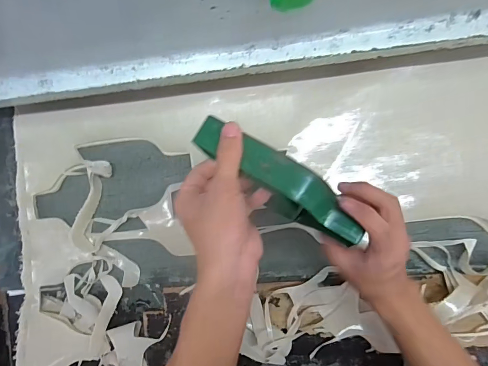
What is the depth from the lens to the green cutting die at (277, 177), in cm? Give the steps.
Edge pixels: (194, 135), (369, 242)
Real size across the view ≈ 19.1 cm
Size in pixels = √((369 - 194)² + (242 - 135)²) = 205 px
Focal length ≈ 350 px
Depth = focal length · real size / size in pixels = 350 · 19.1 / 205 = 32.6 cm
